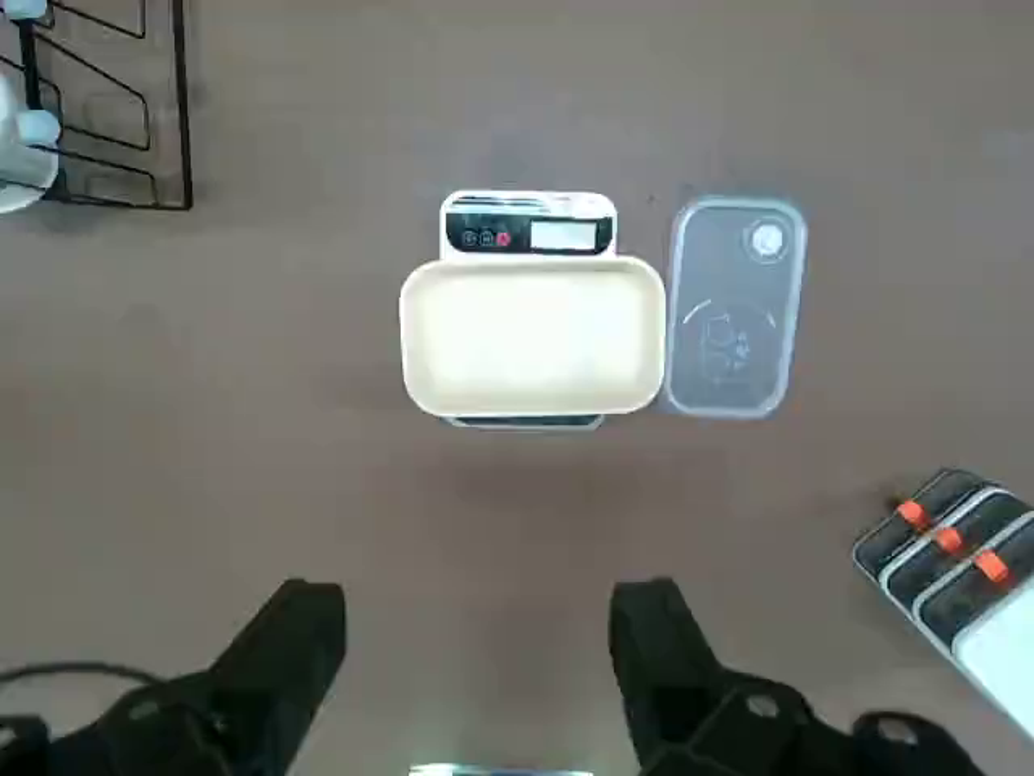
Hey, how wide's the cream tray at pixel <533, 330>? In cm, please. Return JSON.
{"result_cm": 12.9}
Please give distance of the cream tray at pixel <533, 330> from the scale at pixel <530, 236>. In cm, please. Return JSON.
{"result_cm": 8.0}
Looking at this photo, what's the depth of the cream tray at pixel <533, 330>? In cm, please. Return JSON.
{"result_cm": 51.9}
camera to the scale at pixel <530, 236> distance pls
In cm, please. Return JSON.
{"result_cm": 52.7}
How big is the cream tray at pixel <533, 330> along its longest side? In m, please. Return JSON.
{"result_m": 0.199}
